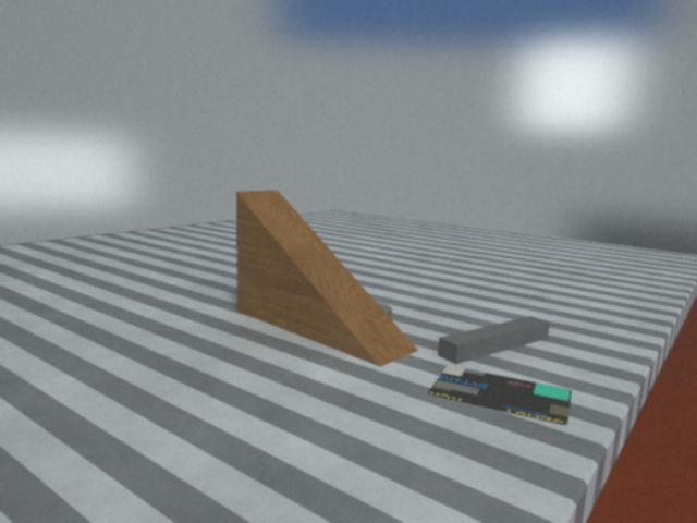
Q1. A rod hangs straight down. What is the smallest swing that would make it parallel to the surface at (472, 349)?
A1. About 0 deg.

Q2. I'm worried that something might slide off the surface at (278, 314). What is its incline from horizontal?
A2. About 90 deg.

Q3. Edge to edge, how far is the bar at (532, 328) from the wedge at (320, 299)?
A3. About 1.6 centimetres.

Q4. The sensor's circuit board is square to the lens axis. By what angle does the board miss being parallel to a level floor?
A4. About 78 deg.

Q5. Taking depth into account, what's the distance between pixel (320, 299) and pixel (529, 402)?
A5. About 17.3 centimetres.

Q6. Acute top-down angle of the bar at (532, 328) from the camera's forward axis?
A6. About 54 deg.

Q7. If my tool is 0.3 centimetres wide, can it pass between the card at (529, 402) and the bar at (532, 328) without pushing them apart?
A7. Yes.

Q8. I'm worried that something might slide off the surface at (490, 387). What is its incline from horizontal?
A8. About 0 deg.

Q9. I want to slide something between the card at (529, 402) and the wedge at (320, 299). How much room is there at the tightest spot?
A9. About 3.3 centimetres.

